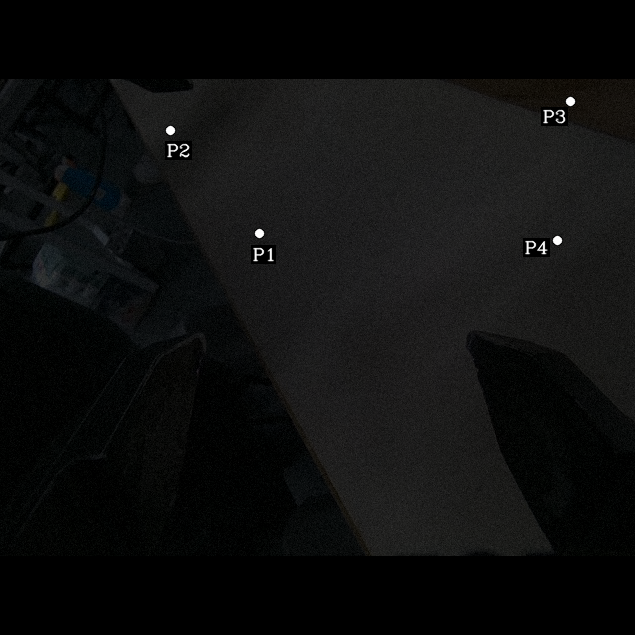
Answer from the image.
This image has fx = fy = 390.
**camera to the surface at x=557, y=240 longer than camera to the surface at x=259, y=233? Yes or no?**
no

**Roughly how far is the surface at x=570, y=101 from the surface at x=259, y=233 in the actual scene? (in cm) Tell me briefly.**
~15.9 cm

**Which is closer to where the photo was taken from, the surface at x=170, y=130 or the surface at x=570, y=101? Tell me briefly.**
It's the surface at x=570, y=101.

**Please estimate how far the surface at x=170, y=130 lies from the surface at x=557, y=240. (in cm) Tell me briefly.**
Somewhere around 29.9 cm.

